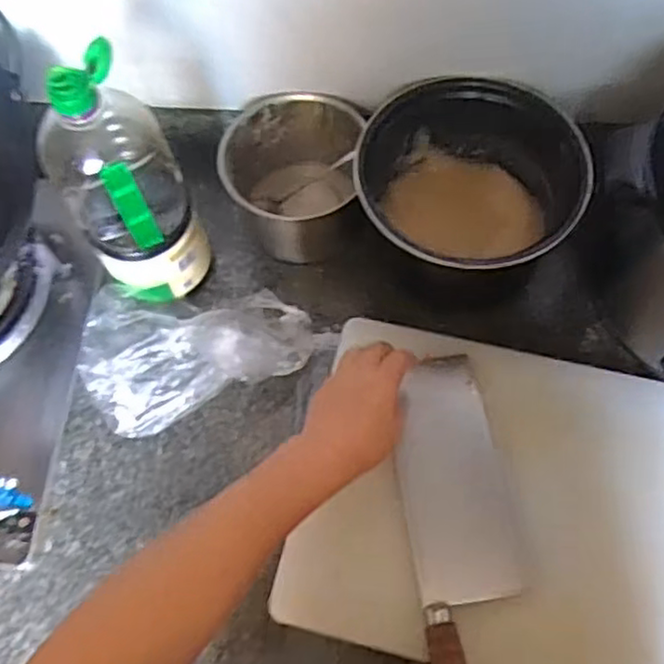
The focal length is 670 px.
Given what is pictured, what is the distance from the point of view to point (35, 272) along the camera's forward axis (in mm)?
730

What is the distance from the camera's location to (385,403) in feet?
1.787

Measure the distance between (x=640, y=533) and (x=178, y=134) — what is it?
2.116ft

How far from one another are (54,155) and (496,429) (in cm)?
45.7

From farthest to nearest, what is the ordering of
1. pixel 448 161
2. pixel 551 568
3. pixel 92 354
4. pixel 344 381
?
pixel 448 161 → pixel 92 354 → pixel 551 568 → pixel 344 381

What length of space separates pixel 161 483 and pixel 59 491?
0.099 m

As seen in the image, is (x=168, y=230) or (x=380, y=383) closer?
(x=380, y=383)

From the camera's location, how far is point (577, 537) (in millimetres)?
606

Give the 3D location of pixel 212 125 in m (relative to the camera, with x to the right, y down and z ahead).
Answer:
(-0.140, -0.242, 0.785)

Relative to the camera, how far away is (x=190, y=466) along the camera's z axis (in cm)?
67.9

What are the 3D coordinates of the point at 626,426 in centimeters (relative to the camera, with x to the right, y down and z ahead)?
(27.6, 8.8, 63.0)

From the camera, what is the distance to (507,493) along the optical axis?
2.041 ft

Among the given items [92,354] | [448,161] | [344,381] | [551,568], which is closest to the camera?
[344,381]

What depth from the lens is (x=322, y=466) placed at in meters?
0.482

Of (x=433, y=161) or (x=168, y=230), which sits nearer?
(x=168, y=230)

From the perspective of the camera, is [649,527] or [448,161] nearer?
[649,527]

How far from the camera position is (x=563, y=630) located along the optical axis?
58.5cm

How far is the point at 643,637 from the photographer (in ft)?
1.898

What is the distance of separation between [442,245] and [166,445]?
1.210ft

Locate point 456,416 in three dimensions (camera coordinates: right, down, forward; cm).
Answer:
(11.9, 8.1, 64.3)

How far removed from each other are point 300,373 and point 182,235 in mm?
183

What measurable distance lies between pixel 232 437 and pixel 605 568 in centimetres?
37.0

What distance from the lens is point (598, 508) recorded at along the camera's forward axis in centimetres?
61.2
